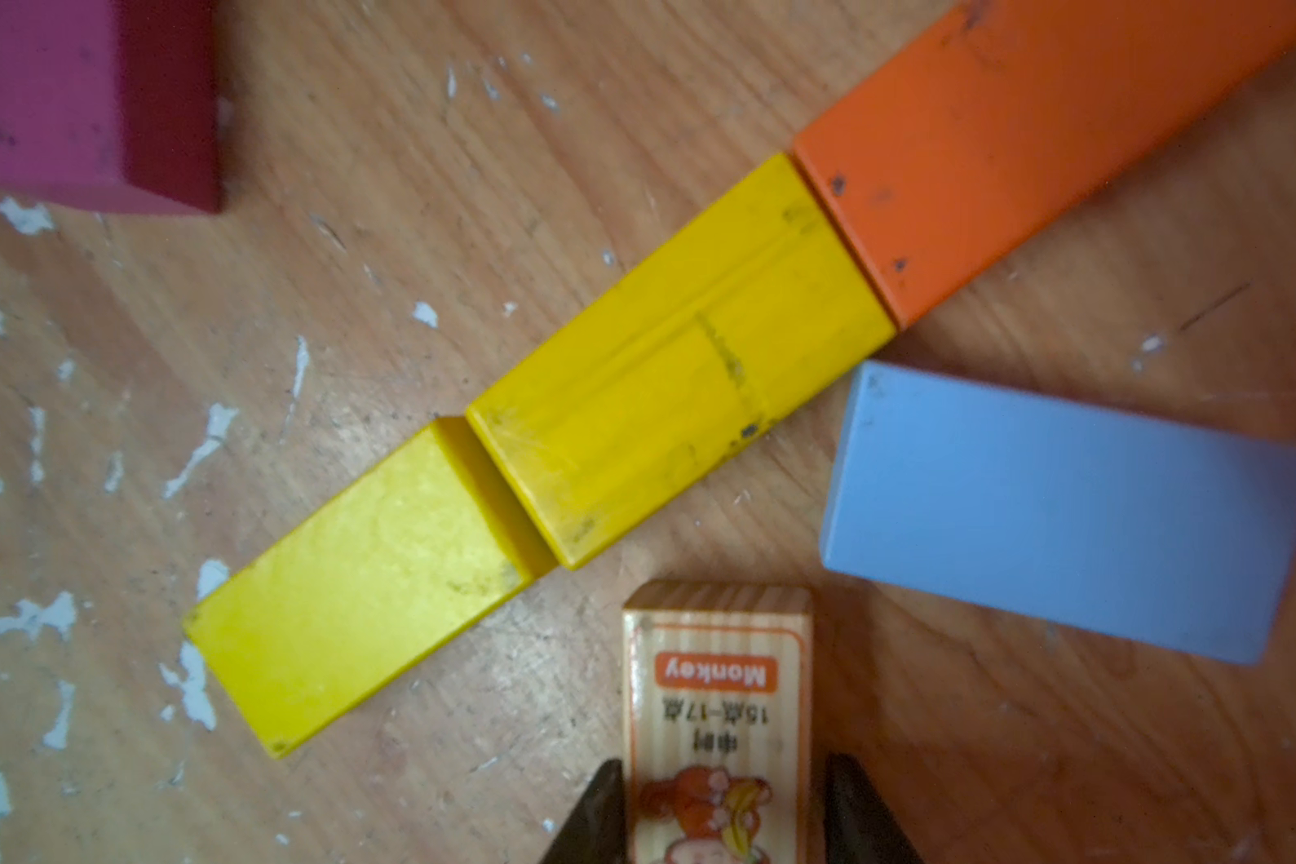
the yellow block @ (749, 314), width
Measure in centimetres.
2.9cm

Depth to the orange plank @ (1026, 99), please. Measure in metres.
0.071m

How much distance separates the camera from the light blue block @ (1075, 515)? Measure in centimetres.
7.6cm

